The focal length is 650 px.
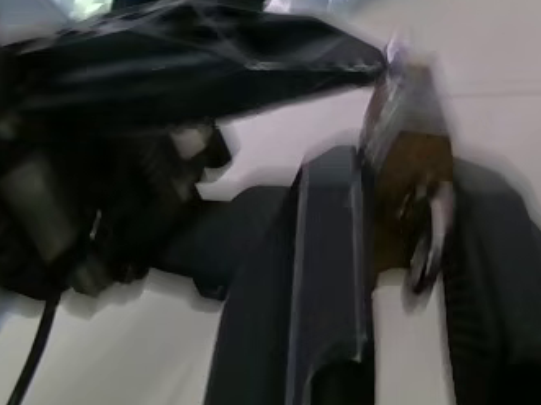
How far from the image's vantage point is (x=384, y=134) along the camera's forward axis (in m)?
0.084

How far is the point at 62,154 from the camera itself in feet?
0.440

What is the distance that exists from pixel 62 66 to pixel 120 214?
0.039 metres

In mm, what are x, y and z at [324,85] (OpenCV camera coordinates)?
(8, -17, 94)

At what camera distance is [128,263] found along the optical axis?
0.506 ft

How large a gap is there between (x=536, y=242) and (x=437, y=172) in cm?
1.8

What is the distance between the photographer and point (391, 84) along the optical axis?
0.095 metres

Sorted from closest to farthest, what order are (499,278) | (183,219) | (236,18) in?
(499,278) → (236,18) → (183,219)

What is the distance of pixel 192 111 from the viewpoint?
107 millimetres

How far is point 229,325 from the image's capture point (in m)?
0.067

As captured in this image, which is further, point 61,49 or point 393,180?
point 61,49

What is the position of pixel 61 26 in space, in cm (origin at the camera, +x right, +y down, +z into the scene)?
(-4.1, -3.5, 13.0)

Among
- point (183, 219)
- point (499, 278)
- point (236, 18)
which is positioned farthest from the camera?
point (183, 219)

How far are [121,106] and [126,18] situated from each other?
1.6 centimetres

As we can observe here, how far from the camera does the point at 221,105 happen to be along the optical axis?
104 millimetres

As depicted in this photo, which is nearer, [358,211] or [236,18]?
[358,211]

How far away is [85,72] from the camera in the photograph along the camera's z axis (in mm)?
119

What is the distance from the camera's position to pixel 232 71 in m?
0.098

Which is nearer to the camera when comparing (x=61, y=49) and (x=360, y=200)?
(x=360, y=200)

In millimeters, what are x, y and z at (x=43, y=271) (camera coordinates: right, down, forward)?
(-46, 14, 141)

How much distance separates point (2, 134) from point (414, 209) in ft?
0.267

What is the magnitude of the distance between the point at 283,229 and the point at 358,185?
11mm
